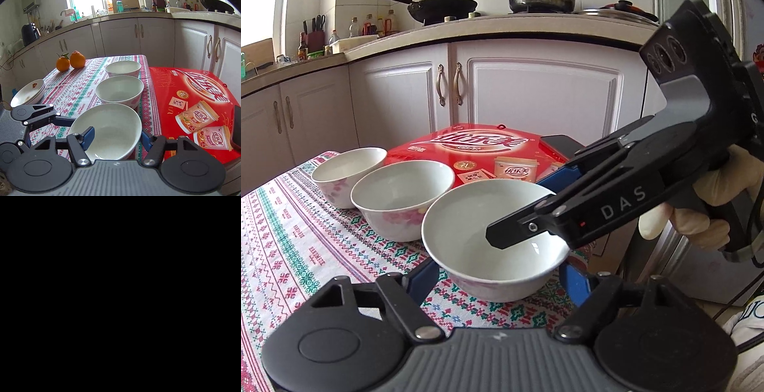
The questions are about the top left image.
What's the camera depth reading for the red box @ (188, 98)? (Unit: centimetres)

28.1

Along the viewing direction, how far away is the tablecloth @ (72, 90)? (Unit: centimetres)

37.7

By what amount is point (47, 74) deeper than point (135, 57)? (Unit: centimetres)

76.9

What distance separates point (39, 74) from the camera? (Unit: centimetres)

132.1

What's farther from the viewpoint: point (166, 76) or point (70, 17)?

point (70, 17)

Give the depth of point (87, 96) relative to the camera. (Unit: centimetres)

33.1

How much distance separates the camera from point (162, 25)? (Unit: centimetres)

84.3

